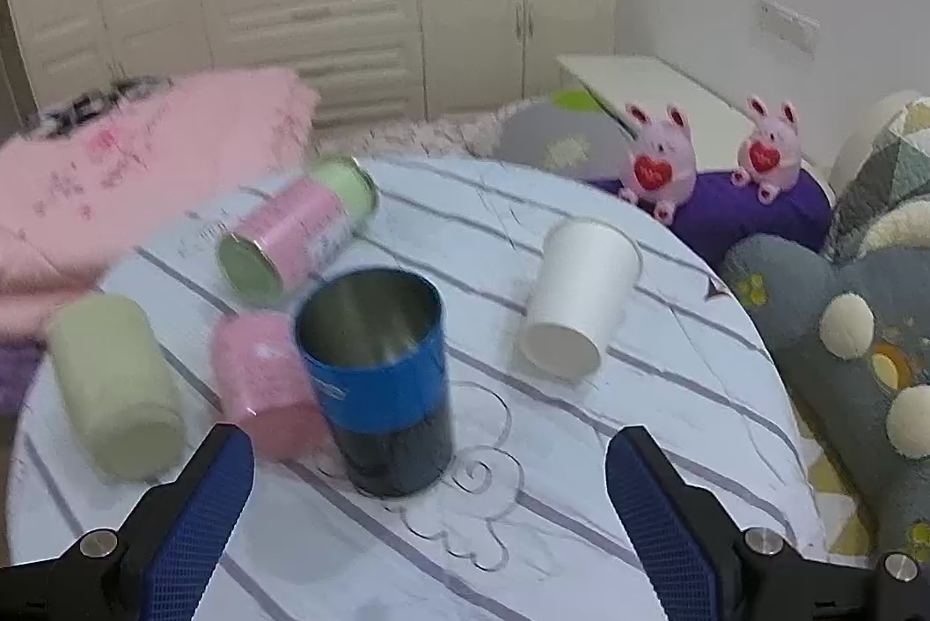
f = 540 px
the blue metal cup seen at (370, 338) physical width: 58 mm.
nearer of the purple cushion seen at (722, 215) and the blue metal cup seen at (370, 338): The blue metal cup.
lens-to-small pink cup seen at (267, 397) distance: 270 mm.
